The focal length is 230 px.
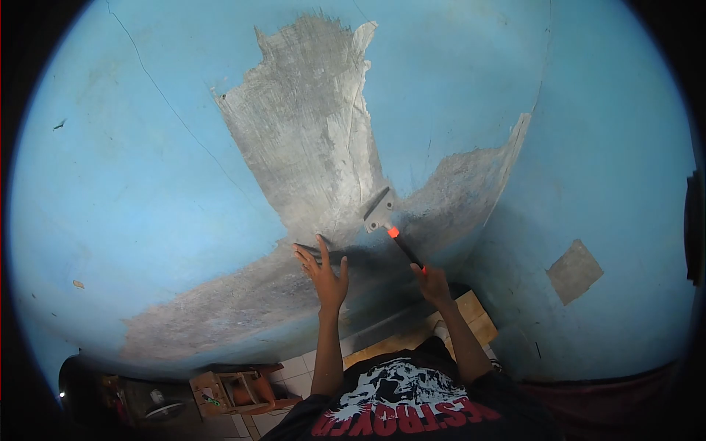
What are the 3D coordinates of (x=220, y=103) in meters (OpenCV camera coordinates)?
(-0.181, -0.165, 0.226)

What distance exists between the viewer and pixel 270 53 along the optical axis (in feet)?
0.671

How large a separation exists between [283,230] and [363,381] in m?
0.386

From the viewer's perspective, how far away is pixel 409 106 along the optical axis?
0.355 metres

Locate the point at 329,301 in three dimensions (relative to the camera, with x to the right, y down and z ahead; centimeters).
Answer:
(-6.6, 17.3, 51.0)

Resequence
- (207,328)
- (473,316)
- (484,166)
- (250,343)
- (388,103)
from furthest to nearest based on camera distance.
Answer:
(473,316) → (250,343) → (207,328) → (484,166) → (388,103)

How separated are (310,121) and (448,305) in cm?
50.4

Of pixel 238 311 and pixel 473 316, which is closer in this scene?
pixel 238 311

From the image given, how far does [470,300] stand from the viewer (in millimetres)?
1479

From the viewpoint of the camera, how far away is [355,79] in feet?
0.933

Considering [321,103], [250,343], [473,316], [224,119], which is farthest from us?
[473,316]

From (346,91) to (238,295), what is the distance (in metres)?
0.621

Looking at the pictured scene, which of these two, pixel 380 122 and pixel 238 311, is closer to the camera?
pixel 380 122

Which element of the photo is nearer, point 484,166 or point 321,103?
point 321,103

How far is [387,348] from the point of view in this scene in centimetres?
134.3

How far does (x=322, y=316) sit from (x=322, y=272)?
0.108 meters

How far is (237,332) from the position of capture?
0.834 m

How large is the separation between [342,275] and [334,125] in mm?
356

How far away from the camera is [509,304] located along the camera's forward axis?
112.0 cm

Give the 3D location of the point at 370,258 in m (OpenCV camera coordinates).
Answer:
(0.045, 0.105, 0.780)

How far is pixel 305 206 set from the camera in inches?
17.79

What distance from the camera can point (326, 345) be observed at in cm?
46.4

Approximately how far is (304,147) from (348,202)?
182 mm
